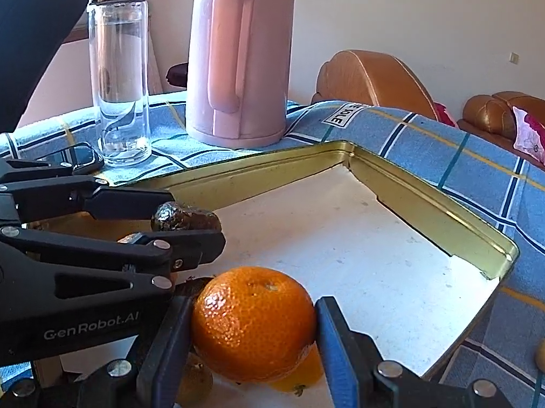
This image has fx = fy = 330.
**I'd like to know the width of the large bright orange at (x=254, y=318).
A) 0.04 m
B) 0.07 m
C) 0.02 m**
A) 0.04 m

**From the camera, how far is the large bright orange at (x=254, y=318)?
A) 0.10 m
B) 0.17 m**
A) 0.10 m

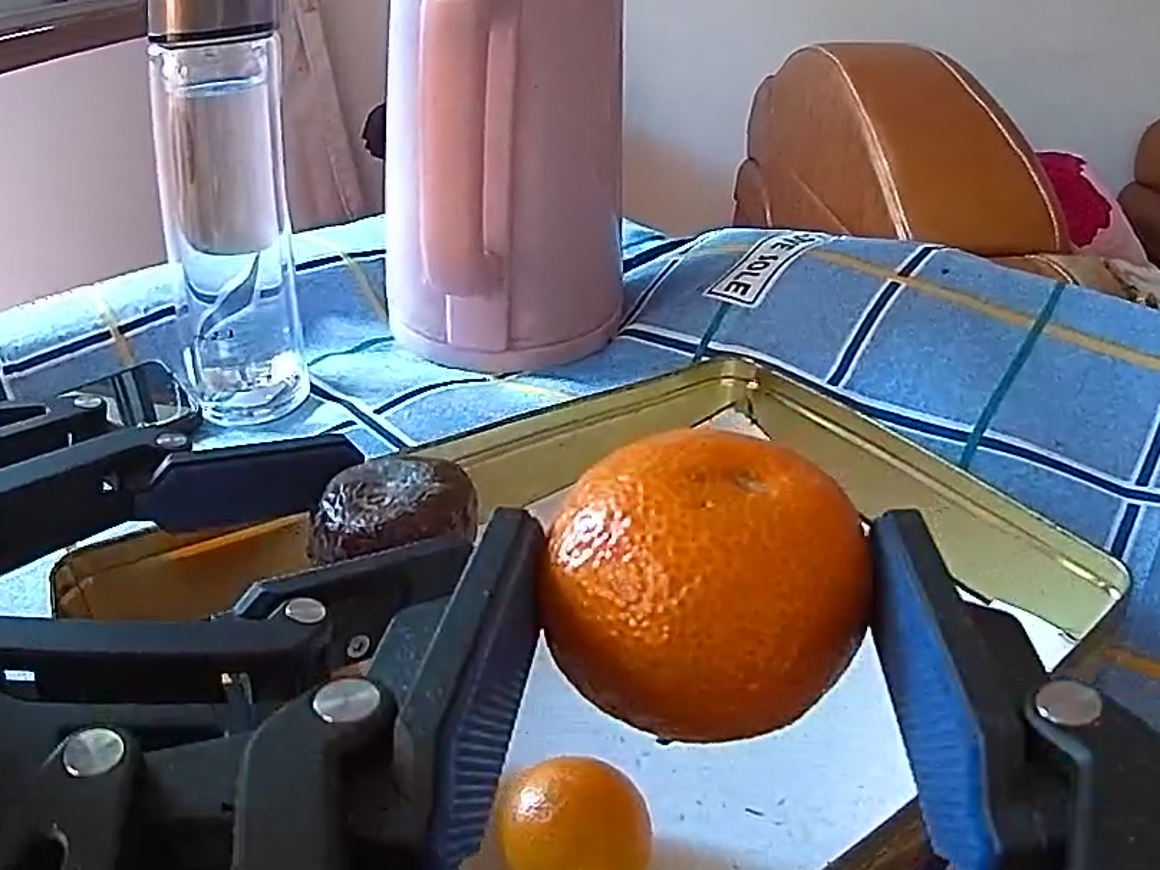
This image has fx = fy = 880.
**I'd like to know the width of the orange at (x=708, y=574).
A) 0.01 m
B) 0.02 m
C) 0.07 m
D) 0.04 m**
D) 0.04 m

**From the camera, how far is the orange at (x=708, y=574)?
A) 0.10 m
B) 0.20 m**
A) 0.10 m

